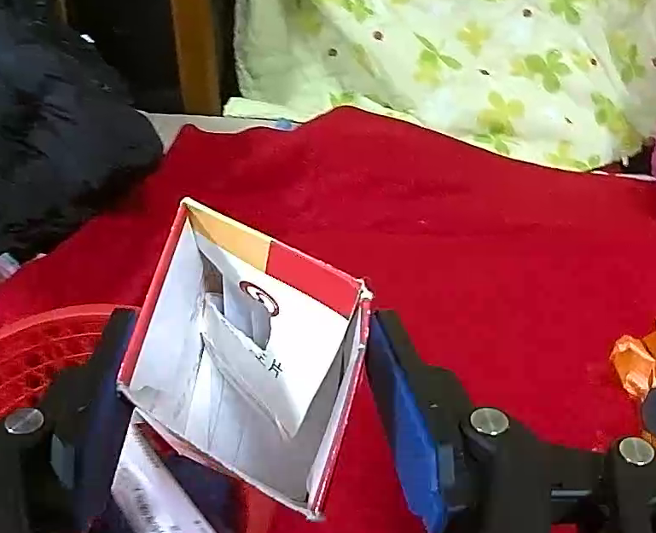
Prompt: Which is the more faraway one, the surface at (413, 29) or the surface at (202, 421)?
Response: the surface at (413, 29)

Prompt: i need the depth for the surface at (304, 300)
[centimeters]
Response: around 11.9 cm

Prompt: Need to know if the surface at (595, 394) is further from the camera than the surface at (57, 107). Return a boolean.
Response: false

